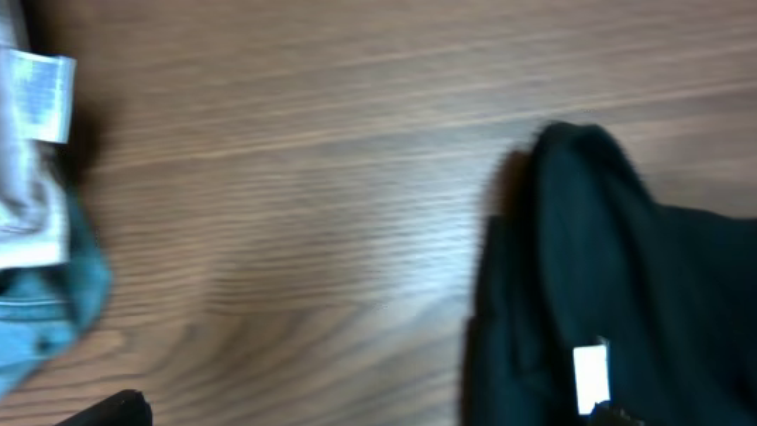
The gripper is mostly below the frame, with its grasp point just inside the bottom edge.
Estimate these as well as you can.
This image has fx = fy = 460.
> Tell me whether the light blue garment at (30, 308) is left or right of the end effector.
left
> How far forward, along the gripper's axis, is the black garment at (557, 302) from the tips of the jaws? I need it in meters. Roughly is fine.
0.11 meters
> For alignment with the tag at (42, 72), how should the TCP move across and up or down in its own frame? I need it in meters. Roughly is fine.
left 0.14 meters / up 0.06 meters
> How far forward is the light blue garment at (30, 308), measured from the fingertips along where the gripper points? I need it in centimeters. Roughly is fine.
10 centimeters
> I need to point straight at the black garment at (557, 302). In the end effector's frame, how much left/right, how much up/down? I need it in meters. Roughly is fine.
right 0.08 meters / down 0.04 meters
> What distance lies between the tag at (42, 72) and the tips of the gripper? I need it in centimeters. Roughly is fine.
21 centimeters
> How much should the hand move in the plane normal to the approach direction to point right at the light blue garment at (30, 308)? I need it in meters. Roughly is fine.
left 0.15 meters / down 0.04 meters
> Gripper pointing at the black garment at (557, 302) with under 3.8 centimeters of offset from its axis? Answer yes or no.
no
